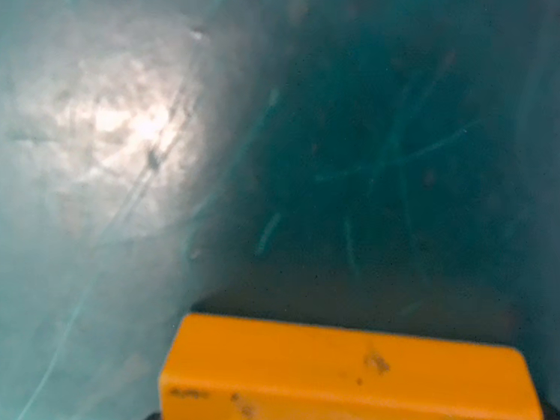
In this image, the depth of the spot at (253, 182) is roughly 8.0 cm.
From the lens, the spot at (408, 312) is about 8.7 cm away.
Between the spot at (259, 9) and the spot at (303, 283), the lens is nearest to the spot at (259, 9).
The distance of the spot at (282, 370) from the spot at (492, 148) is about 4.6 cm.
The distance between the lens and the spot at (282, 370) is 8.4 cm.
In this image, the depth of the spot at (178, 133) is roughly 7.8 cm.
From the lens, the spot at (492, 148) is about 7.1 cm away.
